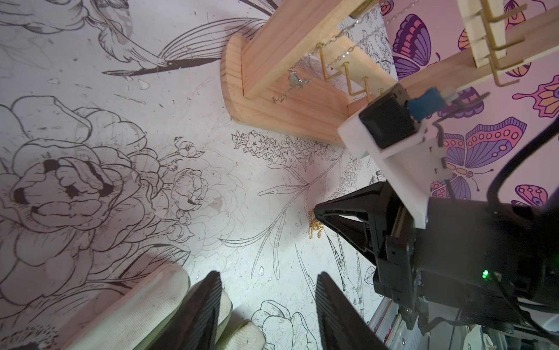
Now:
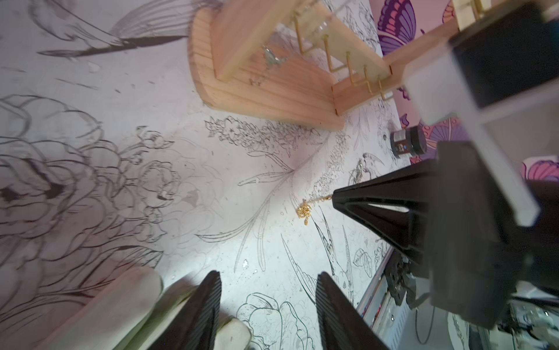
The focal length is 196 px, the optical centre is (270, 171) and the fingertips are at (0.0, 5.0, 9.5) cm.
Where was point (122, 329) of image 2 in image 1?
[154, 319]
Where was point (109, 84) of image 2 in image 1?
[155, 99]
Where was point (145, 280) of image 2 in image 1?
[175, 276]
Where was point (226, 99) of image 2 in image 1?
[252, 115]
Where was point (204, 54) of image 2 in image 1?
[235, 75]
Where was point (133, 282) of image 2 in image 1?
[165, 277]
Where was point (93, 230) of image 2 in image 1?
[134, 227]
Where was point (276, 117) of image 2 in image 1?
[295, 133]
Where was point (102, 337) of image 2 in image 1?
[136, 325]
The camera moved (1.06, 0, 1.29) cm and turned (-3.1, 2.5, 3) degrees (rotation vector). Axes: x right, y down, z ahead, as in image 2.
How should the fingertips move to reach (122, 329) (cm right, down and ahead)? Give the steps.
Match in image 1: (154, 319)
Lens distortion: small
Corrected for the turn = (154, 319) rotated by (3.1, -2.5, -3) degrees = (155, 312)
Shift in x = 155 − 122 = 33 px
Pixels from centre = 155 − 270 = -115 px
Depth = (focal length × move right − pixels from centre × move ahead) ÷ shift = (196 × 1.06 − (-115) × 1.29) ÷ 33 = (207.76 − (-148.35)) ÷ 33 = 356.11 ÷ 33 = 10.8 cm
Right of the camera ≈ -8.2 cm
Down from the camera ≈ 8.2 cm
Offset = (right, down, depth) − fingertips = (-8.2, 8.2, 10.8) − (0.0, 5.0, 9.5) = (-8.2, 3.2, 1.3) cm
Would the fingertips close on that exact spot? no
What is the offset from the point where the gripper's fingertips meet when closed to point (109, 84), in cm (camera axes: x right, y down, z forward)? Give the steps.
Match in image 1: (155, 99)
Lens distortion: small
Corrected for the turn = (155, 99) rotated by (3.1, -2.5, -3) degrees = (136, 91)
Shift in x = 136 − 109 = 27 px
Pixels from centre = 136 − 270 = -134 px
Depth = (focal length × move right − pixels from centre × move ahead) ÷ shift = (196 × 1.06 − (-134) × 1.29) ÷ 27 = (207.76 − (-172.86)) ÷ 27 = 380.62 ÷ 27 = 14.1 cm
Right of the camera ≈ -11.5 cm
Down from the camera ≈ -5.9 cm
Offset = (right, down, depth) − fingertips = (-11.5, -5.9, 14.1) − (0.0, 5.0, 9.5) = (-11.5, -10.9, 4.6) cm
Would the fingertips close on that exact spot? no
